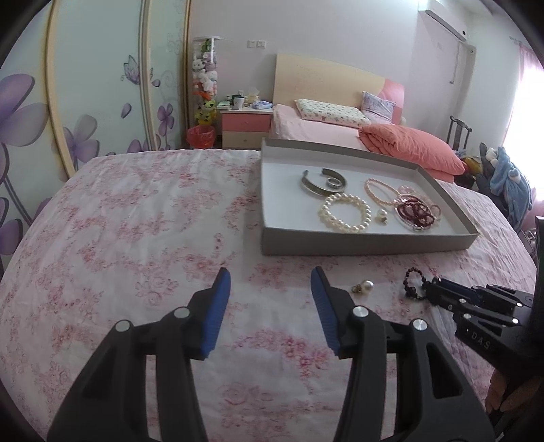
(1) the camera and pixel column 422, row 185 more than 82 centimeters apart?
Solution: No
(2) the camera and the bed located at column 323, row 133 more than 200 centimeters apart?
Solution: No
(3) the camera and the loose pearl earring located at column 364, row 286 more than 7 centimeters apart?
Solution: Yes
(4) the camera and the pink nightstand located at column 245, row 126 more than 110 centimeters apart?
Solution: Yes
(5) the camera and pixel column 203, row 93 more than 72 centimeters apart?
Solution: Yes
